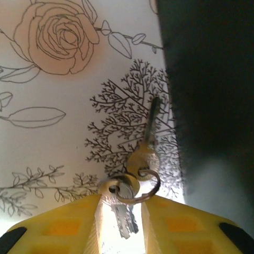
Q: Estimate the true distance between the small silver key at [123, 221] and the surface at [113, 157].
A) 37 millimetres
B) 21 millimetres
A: A) 37 millimetres
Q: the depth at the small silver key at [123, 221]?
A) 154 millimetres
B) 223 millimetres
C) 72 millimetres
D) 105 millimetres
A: D) 105 millimetres
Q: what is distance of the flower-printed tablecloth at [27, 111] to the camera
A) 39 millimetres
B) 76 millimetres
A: B) 76 millimetres
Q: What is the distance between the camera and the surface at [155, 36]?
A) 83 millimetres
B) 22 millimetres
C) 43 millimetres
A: A) 83 millimetres
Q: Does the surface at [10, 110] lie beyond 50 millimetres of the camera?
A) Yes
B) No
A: A) Yes
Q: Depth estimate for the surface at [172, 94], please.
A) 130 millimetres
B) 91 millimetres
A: B) 91 millimetres
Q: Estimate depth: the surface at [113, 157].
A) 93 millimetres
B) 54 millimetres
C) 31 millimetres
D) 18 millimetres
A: A) 93 millimetres
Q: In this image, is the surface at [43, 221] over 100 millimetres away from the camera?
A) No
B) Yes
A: A) No
